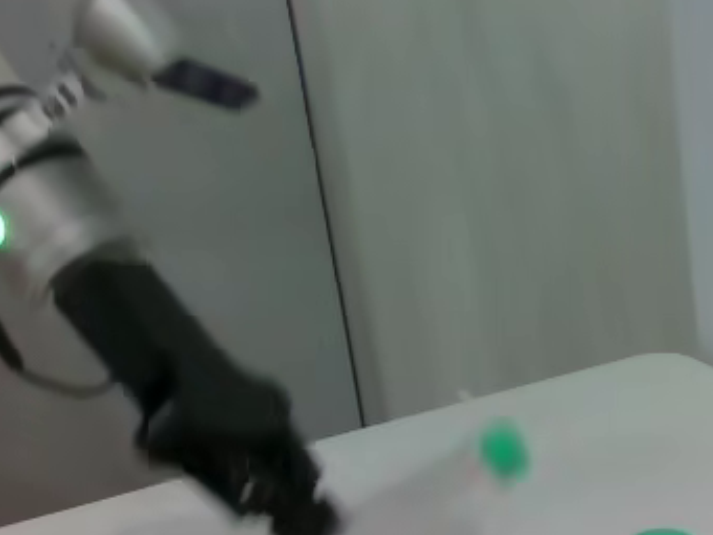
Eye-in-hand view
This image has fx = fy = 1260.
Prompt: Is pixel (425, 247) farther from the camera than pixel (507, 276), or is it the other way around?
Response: Looks like pixel (425, 247).

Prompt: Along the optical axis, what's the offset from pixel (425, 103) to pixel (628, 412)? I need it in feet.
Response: Something like -2.7 ft.

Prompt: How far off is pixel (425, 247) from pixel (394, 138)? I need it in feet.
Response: That's roughly 0.5 ft.

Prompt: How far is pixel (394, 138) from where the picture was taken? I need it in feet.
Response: Estimated at 5.9 ft.

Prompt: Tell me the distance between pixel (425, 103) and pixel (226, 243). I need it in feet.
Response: Estimated: 2.1 ft.

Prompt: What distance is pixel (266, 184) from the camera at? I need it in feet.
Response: Depth: 7.2 ft.

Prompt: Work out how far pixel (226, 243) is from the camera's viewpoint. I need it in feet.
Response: Maybe 7.2 ft.

